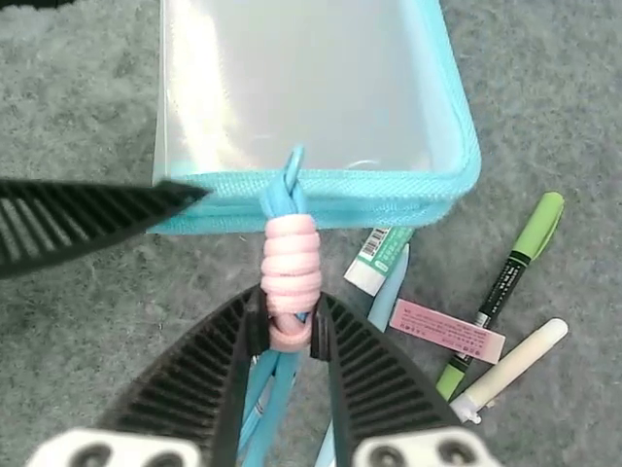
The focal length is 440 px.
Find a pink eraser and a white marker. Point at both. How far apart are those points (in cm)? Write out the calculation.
Pink eraser: pixel (447, 332), depth ≈ 23.4 cm
White marker: pixel (510, 374), depth ≈ 24.9 cm
Difference in the image plane ≈ 4.8 cm
Depth difference = 24.9 − 23.4 = 1.5 cm
Straight-line distance = √(difference in the image plane² + depth difference²) = √(4.8² + 1.5²) = 5.0 cm
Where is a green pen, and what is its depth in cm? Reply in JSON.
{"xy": [505, 277], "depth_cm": 25.0}
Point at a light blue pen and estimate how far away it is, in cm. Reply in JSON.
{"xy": [384, 282], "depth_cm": 23.8}
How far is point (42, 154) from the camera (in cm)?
22.3
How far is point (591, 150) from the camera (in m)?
0.269
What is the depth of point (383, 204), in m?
0.178
